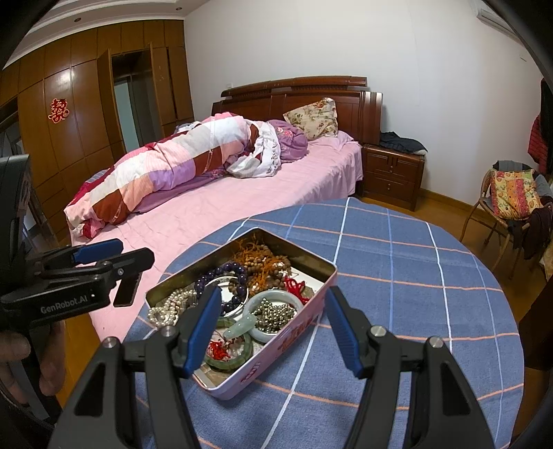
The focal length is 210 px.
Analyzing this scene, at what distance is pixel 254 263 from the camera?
290 millimetres

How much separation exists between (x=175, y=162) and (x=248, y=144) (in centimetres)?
43.2

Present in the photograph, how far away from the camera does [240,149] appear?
1072 mm

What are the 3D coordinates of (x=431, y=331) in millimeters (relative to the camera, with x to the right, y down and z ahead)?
(200, 118, 186)

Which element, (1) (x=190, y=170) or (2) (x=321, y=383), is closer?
(2) (x=321, y=383)

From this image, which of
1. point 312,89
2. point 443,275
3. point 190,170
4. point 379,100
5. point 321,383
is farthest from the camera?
point 312,89

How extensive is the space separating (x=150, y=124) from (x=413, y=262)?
342.6cm

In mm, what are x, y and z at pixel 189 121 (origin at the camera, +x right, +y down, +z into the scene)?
(-1248, -1800, 2785)

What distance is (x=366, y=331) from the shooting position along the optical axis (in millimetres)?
77

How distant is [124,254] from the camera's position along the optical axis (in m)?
0.134

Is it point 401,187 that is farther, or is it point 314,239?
point 401,187

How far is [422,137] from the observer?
1382 mm

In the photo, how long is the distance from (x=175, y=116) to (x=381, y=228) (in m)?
3.219

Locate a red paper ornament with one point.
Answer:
[58,110]

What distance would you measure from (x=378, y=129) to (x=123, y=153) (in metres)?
2.720

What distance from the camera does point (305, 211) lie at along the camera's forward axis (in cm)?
41.8

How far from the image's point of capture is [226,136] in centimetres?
96.9

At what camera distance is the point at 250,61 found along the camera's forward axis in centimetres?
185.8
